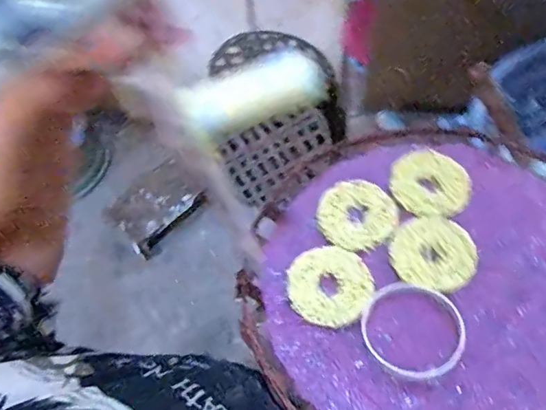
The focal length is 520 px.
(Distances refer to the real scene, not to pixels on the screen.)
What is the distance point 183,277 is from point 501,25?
1167 millimetres

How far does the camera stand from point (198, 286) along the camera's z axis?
159.9 centimetres

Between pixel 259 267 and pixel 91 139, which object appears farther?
pixel 91 139

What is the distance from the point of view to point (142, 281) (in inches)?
63.70

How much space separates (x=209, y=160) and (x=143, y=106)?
0.902 feet

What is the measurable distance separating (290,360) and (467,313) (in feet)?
0.547

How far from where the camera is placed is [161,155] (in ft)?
5.705

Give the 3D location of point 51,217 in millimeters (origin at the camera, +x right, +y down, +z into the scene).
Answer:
(-165, 9, 388)

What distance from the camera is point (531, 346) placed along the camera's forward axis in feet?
1.477

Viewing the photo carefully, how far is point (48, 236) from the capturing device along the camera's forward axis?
389mm

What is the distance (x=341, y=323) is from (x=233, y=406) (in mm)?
156

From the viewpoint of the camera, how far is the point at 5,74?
10.00 inches

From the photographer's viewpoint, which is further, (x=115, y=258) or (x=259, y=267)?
(x=115, y=258)

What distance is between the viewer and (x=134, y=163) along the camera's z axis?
5.724ft

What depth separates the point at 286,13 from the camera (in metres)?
1.561

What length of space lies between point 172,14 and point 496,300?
1.362 metres

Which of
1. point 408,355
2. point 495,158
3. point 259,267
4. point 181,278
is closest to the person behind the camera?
point 408,355

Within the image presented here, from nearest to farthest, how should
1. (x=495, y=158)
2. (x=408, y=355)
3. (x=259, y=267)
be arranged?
(x=408, y=355) → (x=259, y=267) → (x=495, y=158)

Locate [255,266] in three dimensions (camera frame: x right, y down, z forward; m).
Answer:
(-0.018, 0.061, 0.513)

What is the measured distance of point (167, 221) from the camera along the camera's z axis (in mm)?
1602

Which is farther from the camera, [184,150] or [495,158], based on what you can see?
[184,150]

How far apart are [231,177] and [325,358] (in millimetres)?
1339

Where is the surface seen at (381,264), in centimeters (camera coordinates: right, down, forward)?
(10.5, 5.8, 50.3)
